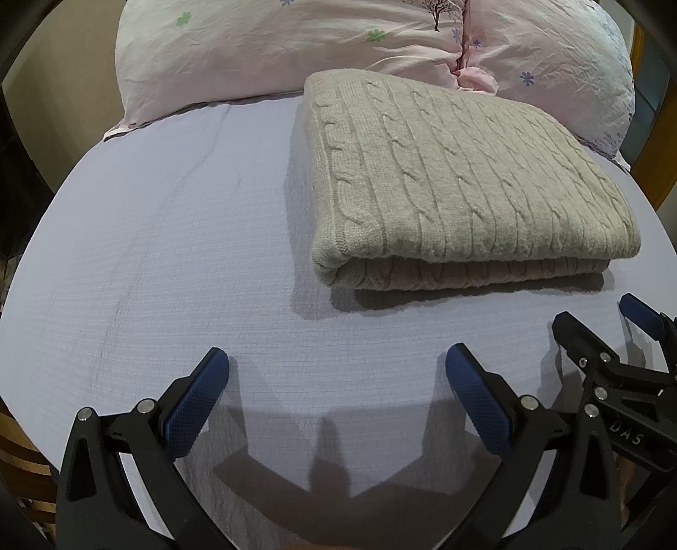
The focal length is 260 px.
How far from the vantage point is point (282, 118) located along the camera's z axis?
0.227 meters

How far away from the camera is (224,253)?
0.445ft

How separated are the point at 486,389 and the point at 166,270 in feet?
0.542

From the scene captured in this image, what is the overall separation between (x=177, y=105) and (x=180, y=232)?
26.8 centimetres

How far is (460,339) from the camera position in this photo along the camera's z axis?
0.108 m

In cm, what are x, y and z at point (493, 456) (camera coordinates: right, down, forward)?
(6.6, 7.5, 7.6)

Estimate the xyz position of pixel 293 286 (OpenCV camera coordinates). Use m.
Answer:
(-0.021, 0.004, 0.123)

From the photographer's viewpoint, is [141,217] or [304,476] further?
[141,217]

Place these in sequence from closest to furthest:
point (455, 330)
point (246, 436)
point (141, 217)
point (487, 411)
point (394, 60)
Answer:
point (487, 411) < point (246, 436) < point (455, 330) < point (141, 217) < point (394, 60)

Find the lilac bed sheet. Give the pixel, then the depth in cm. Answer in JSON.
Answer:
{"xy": [169, 262], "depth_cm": 13.3}

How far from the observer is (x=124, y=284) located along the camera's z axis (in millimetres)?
125

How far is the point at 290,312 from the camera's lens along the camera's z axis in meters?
0.116

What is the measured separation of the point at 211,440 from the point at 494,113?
9.93 inches

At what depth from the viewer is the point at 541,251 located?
0.101m

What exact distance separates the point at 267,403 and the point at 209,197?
143 millimetres

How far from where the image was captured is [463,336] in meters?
0.108

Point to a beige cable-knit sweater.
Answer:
[461, 182]

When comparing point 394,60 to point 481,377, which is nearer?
point 481,377

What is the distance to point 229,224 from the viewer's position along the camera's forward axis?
0.148 meters
